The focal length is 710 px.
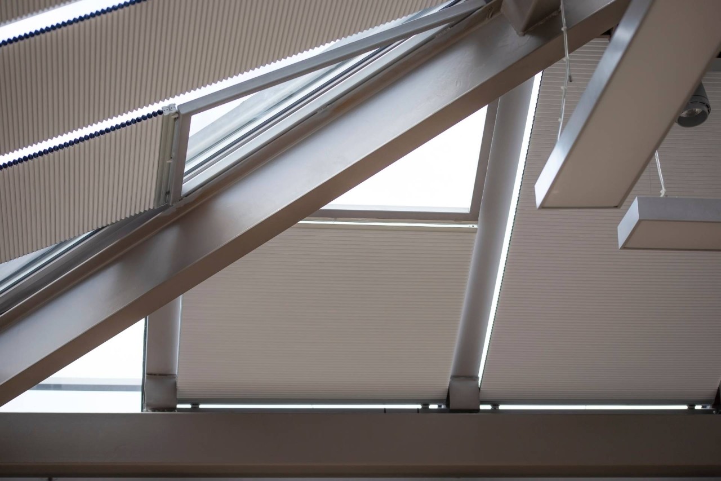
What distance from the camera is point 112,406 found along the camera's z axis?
698 centimetres

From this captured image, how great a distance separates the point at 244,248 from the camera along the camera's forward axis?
471cm

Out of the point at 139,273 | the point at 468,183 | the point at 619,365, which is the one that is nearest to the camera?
the point at 139,273

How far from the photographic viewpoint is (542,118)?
5.75 meters

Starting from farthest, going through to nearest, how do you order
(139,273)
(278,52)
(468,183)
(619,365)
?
(619,365), (468,183), (139,273), (278,52)

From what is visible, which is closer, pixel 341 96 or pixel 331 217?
pixel 341 96

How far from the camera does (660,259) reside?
6613mm

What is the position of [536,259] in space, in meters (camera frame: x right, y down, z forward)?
(1.62, 0.18, 6.57)

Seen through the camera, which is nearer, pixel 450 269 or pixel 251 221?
pixel 251 221

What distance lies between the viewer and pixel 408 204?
20.6 feet

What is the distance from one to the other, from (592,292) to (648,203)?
368 cm

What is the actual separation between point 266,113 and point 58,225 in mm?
1540

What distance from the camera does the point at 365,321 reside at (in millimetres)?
6871

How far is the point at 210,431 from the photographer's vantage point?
6.84 m

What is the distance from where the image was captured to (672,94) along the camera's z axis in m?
2.78

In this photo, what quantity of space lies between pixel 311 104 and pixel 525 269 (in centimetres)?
286

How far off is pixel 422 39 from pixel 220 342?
3.57 meters

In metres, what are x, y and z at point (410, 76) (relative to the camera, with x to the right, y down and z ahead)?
(0.33, -1.07, 4.66)

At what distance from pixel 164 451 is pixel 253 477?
93 centimetres

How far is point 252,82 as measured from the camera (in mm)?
4121

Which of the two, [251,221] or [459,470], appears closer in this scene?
[251,221]

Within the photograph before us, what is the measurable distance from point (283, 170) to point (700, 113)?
2.87 meters

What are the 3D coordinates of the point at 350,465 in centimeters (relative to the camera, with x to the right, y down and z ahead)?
(-9, 216, 684)
